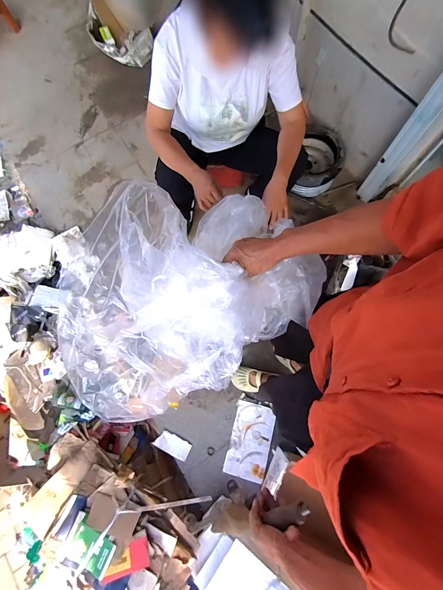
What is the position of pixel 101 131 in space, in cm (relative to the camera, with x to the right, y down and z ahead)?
(-68.4, -93.4, 162.7)

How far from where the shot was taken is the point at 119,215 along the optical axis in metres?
0.501

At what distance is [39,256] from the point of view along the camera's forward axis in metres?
1.389

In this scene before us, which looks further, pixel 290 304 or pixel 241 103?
pixel 241 103

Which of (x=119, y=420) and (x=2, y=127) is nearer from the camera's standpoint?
(x=119, y=420)

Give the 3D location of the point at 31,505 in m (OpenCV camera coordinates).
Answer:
(-0.637, 0.708, 0.945)

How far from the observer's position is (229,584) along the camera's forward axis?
34.58 inches

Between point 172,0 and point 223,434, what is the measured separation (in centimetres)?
271.0

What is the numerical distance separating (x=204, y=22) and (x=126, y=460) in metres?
1.503

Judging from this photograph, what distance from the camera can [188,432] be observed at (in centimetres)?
118.9

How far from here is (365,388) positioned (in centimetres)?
24.9

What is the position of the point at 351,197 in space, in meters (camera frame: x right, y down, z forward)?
(0.690, -0.513, 1.496)

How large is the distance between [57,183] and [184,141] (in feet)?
2.726

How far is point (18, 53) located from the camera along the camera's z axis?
5.915 ft

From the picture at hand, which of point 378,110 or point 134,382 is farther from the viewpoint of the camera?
point 378,110

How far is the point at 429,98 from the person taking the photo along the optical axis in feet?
3.186

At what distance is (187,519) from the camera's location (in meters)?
1.043

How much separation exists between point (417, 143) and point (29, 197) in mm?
1912

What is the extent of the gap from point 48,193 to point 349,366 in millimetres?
1753

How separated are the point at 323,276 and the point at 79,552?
1118 millimetres

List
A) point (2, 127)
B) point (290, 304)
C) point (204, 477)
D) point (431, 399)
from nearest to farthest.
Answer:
point (431, 399) → point (290, 304) → point (204, 477) → point (2, 127)

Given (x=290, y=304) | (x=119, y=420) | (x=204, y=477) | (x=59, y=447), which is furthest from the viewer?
(x=204, y=477)

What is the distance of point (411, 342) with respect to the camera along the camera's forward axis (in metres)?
0.217
